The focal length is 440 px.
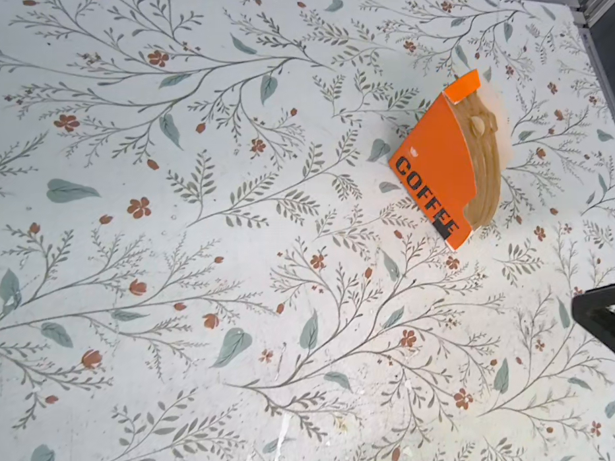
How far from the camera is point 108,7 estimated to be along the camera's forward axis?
1.496 ft

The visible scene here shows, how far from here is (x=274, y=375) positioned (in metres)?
0.375

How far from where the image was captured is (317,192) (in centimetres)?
43.6

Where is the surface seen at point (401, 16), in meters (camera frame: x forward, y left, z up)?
(0.531, -0.115, 0.239)

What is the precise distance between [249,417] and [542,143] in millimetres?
444

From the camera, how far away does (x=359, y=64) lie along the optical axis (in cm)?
49.5

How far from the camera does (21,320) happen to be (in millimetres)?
364

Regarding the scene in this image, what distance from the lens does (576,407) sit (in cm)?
40.8

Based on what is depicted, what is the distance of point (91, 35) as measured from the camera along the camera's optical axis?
17.48 inches

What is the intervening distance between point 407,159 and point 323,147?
84 mm

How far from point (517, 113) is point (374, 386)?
36.6 centimetres

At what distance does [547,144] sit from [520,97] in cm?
6.7

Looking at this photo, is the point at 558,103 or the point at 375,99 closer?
the point at 375,99

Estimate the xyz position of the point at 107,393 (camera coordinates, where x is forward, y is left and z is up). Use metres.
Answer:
(0.356, 0.131, -0.107)

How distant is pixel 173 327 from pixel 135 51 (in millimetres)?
230

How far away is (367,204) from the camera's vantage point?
1.446 feet

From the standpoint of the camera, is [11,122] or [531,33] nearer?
[11,122]

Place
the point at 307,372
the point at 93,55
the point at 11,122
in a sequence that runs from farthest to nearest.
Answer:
the point at 93,55
the point at 11,122
the point at 307,372

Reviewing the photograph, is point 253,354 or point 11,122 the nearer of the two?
point 253,354

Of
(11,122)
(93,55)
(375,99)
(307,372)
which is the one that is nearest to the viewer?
(307,372)

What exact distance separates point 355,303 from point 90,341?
195 mm

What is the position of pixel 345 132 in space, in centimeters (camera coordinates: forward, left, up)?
(46.4, -4.2, 9.2)

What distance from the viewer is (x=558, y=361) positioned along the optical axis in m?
0.421
